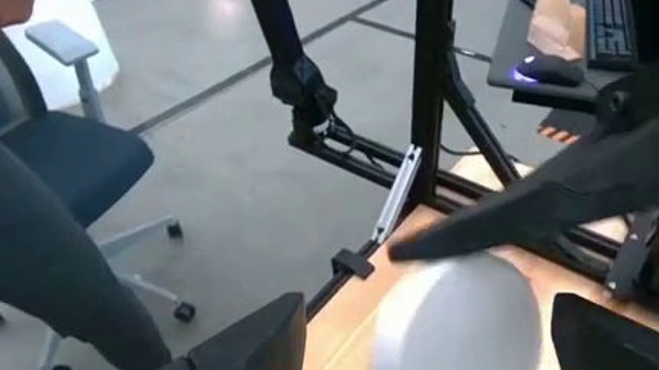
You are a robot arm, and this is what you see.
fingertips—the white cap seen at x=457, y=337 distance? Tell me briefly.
Measured at the fingertips, my distance to the white cap seen at x=457, y=337 is 1.5 centimetres.
